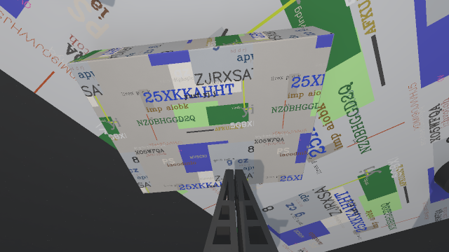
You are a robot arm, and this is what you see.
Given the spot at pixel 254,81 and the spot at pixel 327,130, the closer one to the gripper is the spot at pixel 254,81.
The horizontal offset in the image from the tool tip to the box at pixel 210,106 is 18 mm left.
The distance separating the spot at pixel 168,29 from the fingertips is 140 mm.
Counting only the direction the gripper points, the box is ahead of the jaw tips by 62 mm.
